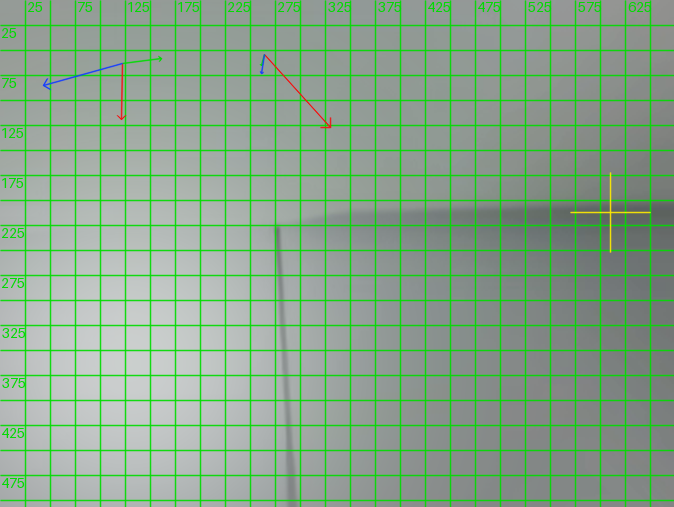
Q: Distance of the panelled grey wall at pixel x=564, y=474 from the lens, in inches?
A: 32.1
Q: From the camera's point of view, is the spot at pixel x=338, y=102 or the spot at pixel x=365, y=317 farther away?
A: spot at pixel x=365, y=317
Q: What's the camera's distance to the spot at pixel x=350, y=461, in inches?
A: 31.3
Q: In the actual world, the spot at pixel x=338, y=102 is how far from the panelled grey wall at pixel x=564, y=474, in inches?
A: 11.1
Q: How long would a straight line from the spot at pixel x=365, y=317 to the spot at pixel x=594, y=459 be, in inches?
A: 6.6
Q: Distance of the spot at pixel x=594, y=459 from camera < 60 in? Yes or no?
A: Yes.
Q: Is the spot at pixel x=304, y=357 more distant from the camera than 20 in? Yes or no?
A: Yes.
